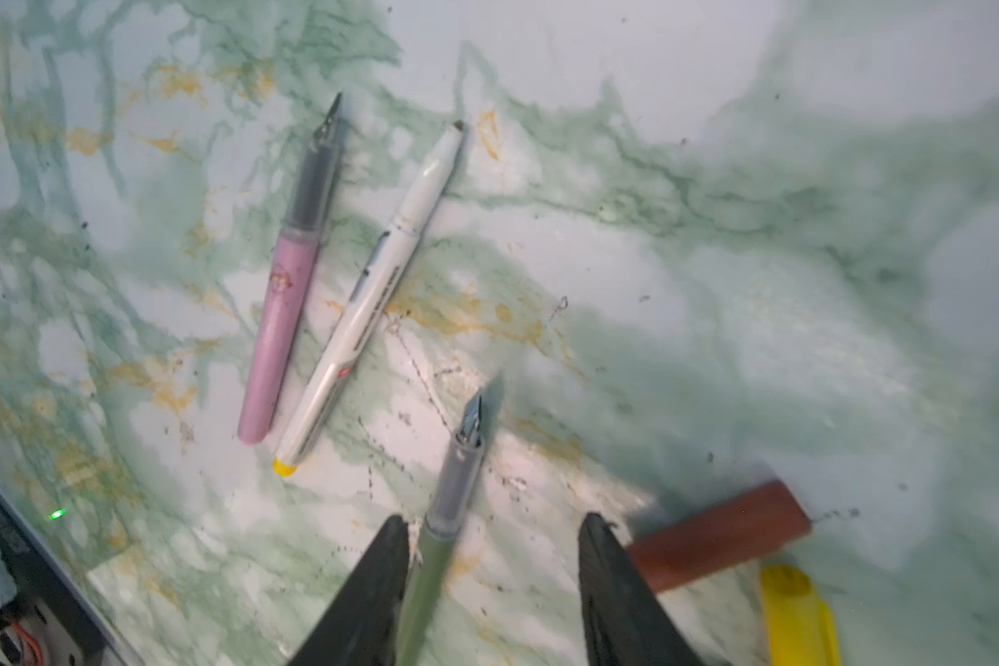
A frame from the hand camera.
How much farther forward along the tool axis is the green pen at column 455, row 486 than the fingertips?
Roughly 1.1 in
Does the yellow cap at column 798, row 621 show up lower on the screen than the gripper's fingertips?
Yes
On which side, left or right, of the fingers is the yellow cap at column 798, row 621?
Right
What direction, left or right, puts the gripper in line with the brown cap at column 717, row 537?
Right
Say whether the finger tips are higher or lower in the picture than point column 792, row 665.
Higher
